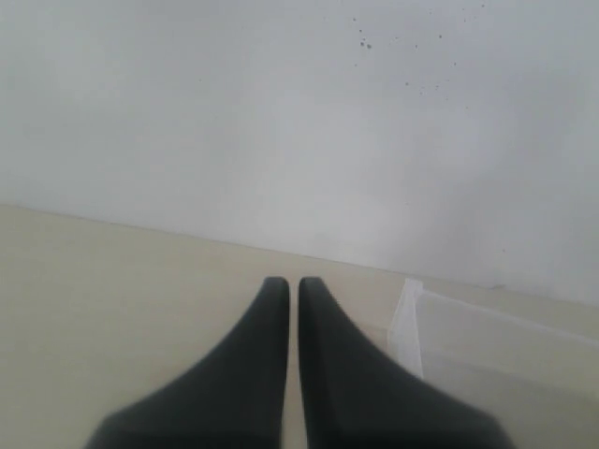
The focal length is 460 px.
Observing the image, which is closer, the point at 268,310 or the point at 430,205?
the point at 268,310

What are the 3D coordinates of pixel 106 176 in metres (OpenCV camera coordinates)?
(-0.273, -0.039, 0.662)

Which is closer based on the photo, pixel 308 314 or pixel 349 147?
pixel 308 314

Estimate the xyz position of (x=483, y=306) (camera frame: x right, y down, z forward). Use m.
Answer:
(0.264, 0.146, 0.660)

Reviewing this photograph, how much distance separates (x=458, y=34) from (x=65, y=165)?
550 millimetres

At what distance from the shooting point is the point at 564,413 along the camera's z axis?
0.475m

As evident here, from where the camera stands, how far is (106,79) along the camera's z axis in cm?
60.2

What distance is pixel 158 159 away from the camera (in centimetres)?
64.4

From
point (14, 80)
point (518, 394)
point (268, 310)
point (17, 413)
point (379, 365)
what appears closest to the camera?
point (379, 365)

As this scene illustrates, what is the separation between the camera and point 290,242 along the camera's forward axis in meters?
0.686

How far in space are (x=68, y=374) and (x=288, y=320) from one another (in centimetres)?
39.0

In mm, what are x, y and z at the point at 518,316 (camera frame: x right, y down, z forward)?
(310, 159, 652)

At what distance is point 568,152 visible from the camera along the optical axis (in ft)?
1.956

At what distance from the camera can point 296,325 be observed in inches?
4.25

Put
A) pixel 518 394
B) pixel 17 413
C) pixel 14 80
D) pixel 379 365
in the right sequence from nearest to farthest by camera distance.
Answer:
pixel 379 365, pixel 17 413, pixel 518 394, pixel 14 80

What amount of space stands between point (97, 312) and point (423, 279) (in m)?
0.452

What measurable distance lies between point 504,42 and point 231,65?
0.328 m

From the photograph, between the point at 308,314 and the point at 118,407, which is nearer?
the point at 308,314

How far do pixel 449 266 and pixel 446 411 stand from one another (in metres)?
0.660

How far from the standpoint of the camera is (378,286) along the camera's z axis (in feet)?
2.157

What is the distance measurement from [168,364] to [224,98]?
1.085 ft

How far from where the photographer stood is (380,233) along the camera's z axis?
66.8cm

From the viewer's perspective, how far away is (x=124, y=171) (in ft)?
2.154
